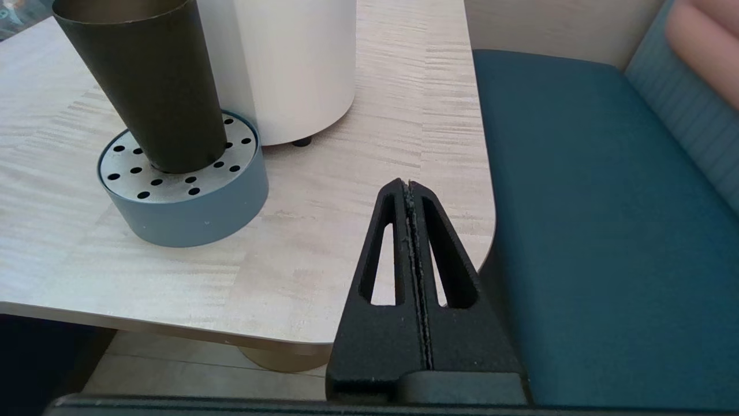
**Question:** how much farther is the round perforated drip tray at 179,190 compared to the black tapered cup at 144,81
Use cm. Just the number.
**Answer:** 4.7

**Question:** depth of the surface at 539,334
Use cm. Just the number.
**Answer:** 58.4

**Question:** Along the viewing direction, how far away is the surface at 30,194 (cm)? Just the number.
**Answer:** 32.7

**Question:** depth from camera for the surface at 39,154
Use cm. Just the number.
**Answer:** 36.7

**Question:** Is the surface at 119,305 or is the surface at 562,366 the farther one from the camera?
**Answer:** surface at 562,366

**Question:** What's the distance between the round perforated drip tray at 179,190 and the black tapered cup at 144,81 (cm)? Just the number.
**Answer:** 7.7

**Question:** So how far away from us is the surface at 287,303 in this picture (cm)? Just the number.
**Answer:** 25.8

